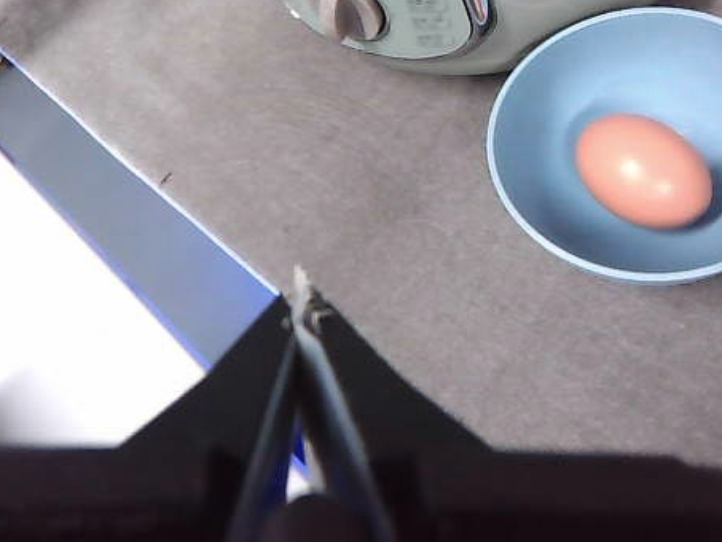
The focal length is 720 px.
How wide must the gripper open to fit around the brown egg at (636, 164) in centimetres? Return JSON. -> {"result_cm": 4.1}
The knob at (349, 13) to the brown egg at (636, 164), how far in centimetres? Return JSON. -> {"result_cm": 13.8}
